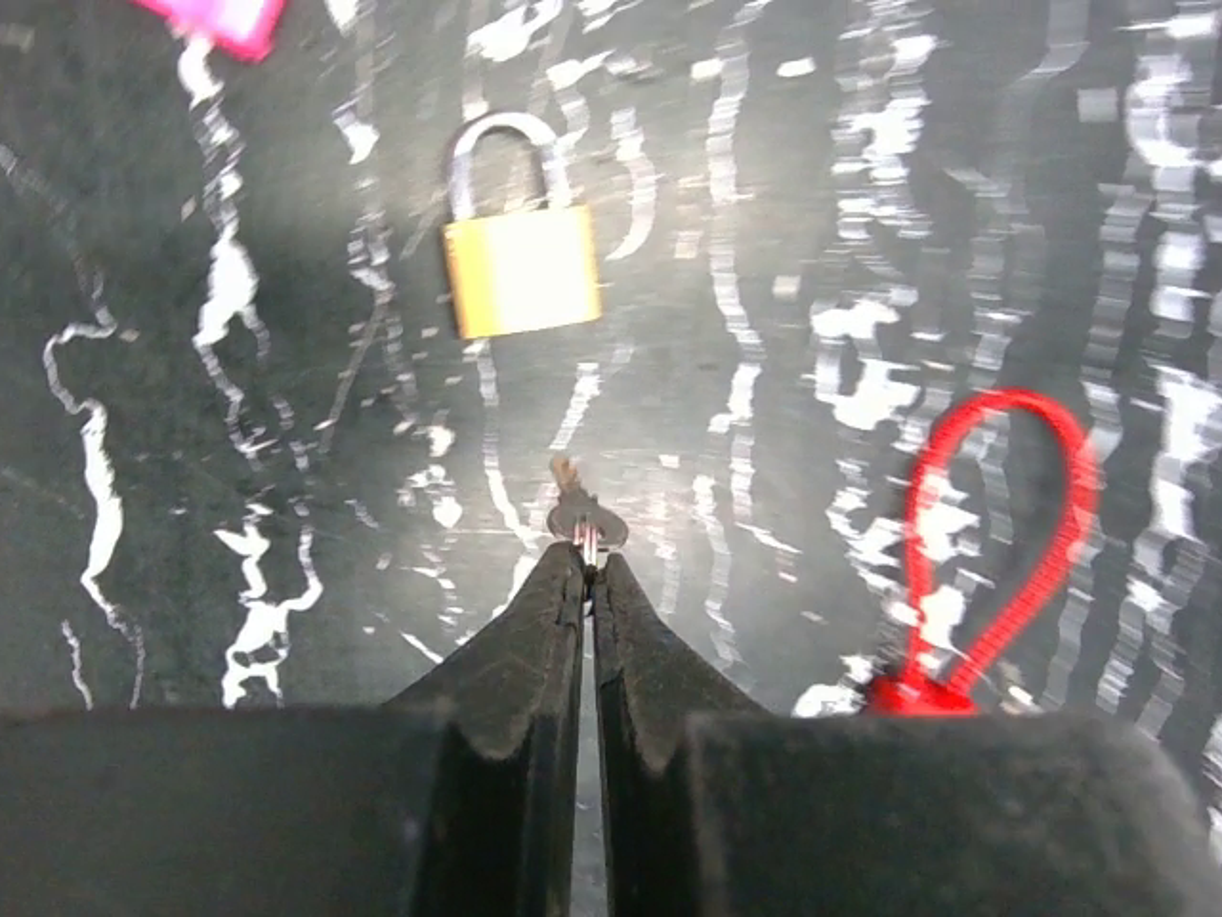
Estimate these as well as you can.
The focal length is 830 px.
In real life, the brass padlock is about 5.8 cm long.
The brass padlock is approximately 3.9 cm in width.
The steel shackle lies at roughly 22.3 cm from the camera.
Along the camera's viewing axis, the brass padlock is 22.0 cm out.
